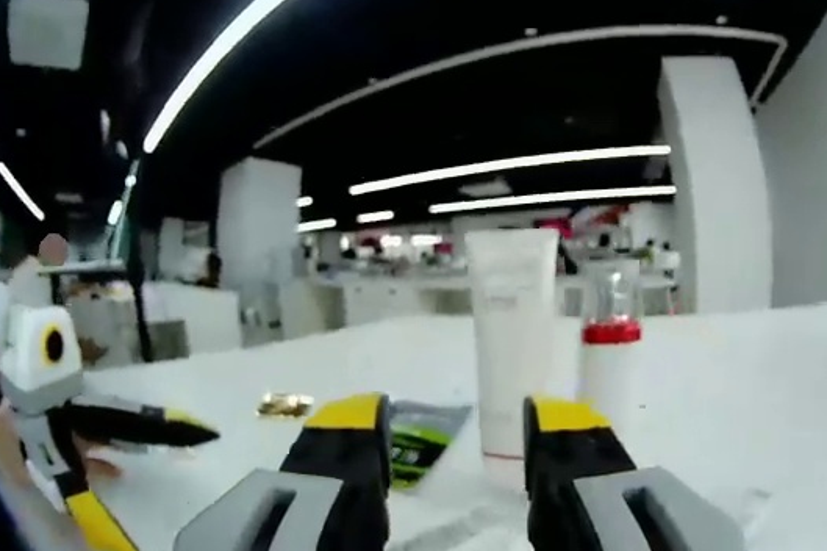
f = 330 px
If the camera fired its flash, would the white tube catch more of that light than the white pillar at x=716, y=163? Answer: yes
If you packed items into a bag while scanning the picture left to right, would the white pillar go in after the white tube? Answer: yes
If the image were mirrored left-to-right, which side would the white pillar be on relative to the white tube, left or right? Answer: left
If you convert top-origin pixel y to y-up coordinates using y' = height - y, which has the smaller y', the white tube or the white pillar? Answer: the white tube
